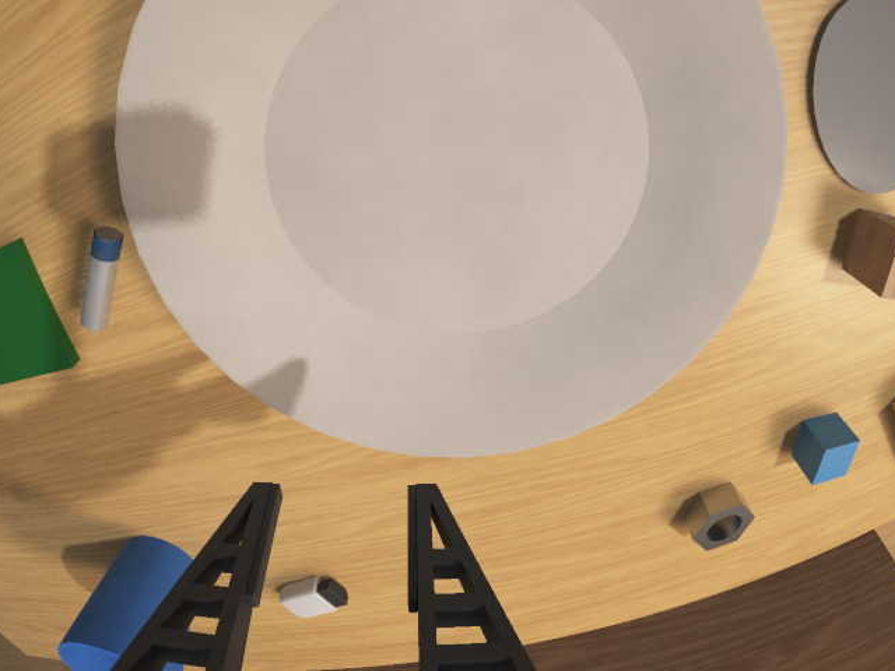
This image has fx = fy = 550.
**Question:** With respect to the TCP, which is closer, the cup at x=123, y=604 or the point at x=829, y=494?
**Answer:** the cup at x=123, y=604

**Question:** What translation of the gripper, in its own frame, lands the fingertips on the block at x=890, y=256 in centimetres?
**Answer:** 24.2 cm right, 4.1 cm up and 8.1 cm forward

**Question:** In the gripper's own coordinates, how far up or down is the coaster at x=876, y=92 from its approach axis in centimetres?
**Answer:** 11.4 cm up

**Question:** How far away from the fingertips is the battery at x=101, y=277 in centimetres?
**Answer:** 16.1 cm

